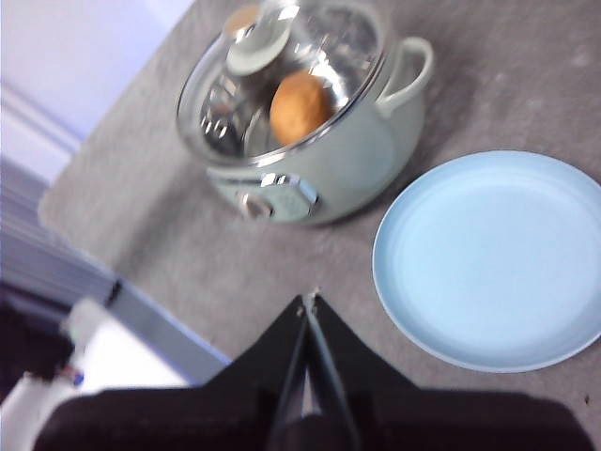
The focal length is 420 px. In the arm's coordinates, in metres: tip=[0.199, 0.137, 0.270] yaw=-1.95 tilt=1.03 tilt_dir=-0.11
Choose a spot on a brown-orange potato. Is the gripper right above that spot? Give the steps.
Brown-orange potato: pixel (299, 105)
Where the gripper would land: (437, 431)
Offset right in the picture ~ -0.076 m
Offset up in the picture ~ 0.293 m
Picture right, in the arm's axes = (cos(yaw), sin(yaw)) = (cos(-1.95), sin(-1.95)) = (-0.370, -0.929)
Picture up, in the arm's axes = (-sin(yaw), cos(yaw)) = (0.929, -0.370)
Move = offset right * picture right + offset up * picture up = -0.076 * (-0.370, -0.929) + 0.293 * (0.929, -0.370) = (0.300, -0.038) m
Target = tip + move = (0.199, 0.137) + (0.300, -0.038) = (0.499, 0.099) m
Length of the move = sqrt(0.300**2 + (-0.038)**2) = 0.302 m
Lined up (within 0.02 m)? 0.302 >= 0.02, so no
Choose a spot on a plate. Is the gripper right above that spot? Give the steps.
Plate: pixel (493, 257)
Where the gripper would land: (437, 431)
Offset right in the picture ~ 0.071 m
Offset up in the picture ~ 0.133 m
Picture right, in the arm's axes = (cos(yaw), sin(yaw)) = (cos(-1.95), sin(-1.95)) = (-0.370, -0.929)
Picture up, in the arm's axes = (-sin(yaw), cos(yaw)) = (0.929, -0.370)
Move = offset right * picture right + offset up * picture up = 0.071 * (-0.370, -0.929) + 0.133 * (0.929, -0.370) = (0.097, -0.115) m
Target = tip + move = (0.199, 0.137) + (0.097, -0.115) = (0.296, 0.022) m
Length of the move = sqrt(0.097**2 + (-0.115)**2) = 0.150 m
Lined up (within 0.02 m)? 0.150 >= 0.02, so no
